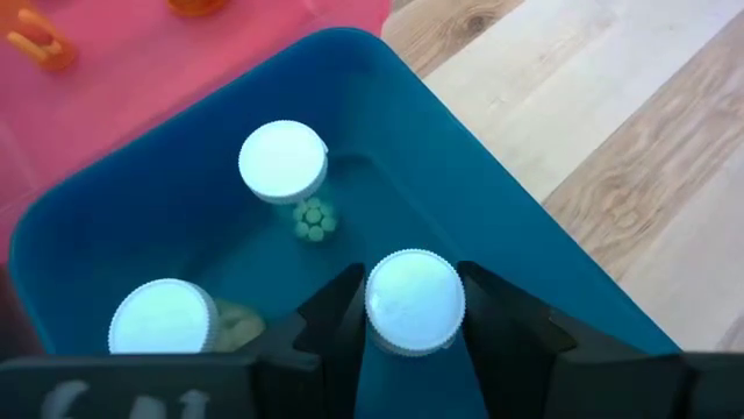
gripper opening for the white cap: 2.3 centimetres
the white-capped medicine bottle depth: 8.9 centimetres
